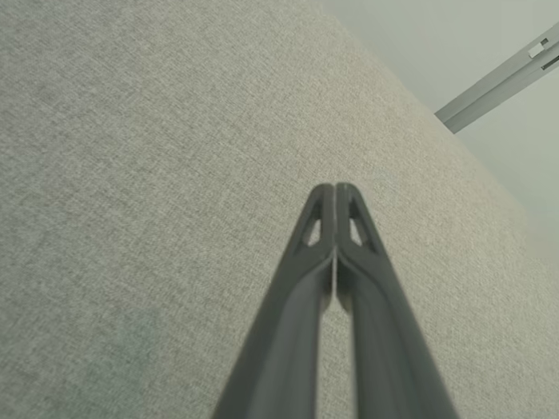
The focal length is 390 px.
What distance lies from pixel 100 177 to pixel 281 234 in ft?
0.28

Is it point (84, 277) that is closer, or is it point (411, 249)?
point (84, 277)

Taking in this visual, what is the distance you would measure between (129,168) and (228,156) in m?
0.05

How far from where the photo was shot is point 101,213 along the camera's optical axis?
0.16m

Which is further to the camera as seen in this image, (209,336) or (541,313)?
(541,313)

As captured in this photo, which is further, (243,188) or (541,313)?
(541,313)

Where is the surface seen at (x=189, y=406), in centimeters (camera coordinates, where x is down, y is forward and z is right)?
(7.0, 15.0, -3.2)

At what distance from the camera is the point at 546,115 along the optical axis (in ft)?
2.24

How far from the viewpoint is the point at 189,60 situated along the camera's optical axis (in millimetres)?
220

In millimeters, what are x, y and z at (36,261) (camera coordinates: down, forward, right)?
(17, 141, -81)

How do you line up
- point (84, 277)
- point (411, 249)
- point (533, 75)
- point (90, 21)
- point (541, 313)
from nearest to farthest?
point (84, 277) < point (90, 21) < point (411, 249) < point (541, 313) < point (533, 75)

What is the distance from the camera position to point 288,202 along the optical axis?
215 millimetres

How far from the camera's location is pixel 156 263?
6.37 inches

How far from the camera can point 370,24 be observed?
676 mm

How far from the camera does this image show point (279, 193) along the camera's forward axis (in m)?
0.21

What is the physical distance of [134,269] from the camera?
157 mm

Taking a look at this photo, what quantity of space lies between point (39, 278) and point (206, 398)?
72mm

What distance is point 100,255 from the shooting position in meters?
0.15

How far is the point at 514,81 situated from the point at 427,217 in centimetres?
53.7

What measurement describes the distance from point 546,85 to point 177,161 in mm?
730

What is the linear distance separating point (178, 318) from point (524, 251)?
370 millimetres

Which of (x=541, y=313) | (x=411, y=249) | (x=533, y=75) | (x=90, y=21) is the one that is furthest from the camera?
(x=533, y=75)

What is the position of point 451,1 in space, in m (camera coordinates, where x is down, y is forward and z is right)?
(-0.347, 0.602, 0.285)
